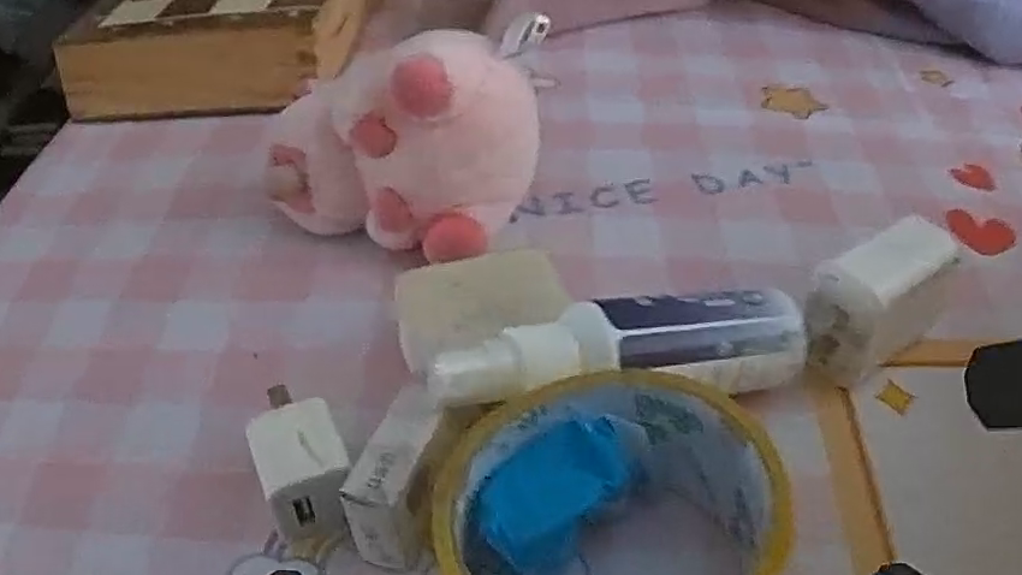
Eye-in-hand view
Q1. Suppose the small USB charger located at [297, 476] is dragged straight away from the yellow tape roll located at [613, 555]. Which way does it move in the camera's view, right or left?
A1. left

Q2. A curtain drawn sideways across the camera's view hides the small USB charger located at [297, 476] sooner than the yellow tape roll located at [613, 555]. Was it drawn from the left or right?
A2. left

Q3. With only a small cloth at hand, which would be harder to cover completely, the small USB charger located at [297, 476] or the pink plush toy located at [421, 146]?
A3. the pink plush toy

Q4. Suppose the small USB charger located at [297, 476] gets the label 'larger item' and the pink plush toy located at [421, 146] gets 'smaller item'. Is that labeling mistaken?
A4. yes

